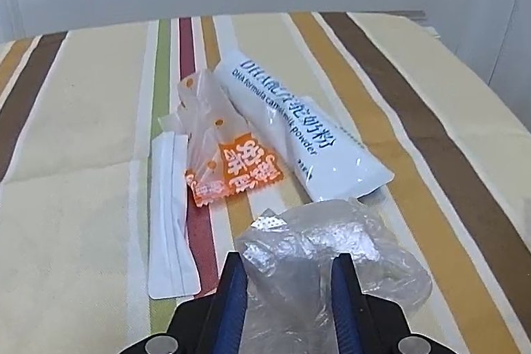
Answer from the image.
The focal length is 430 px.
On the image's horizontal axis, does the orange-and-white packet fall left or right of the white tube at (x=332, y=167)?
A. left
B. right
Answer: A. left
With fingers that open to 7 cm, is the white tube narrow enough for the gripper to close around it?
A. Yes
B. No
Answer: A. Yes
